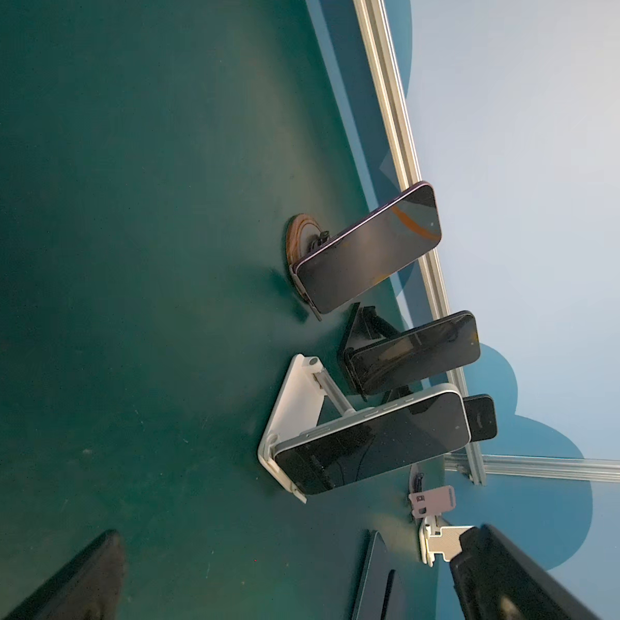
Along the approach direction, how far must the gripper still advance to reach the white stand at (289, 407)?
approx. 18cm
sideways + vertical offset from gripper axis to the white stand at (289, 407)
1cm left, 10cm down
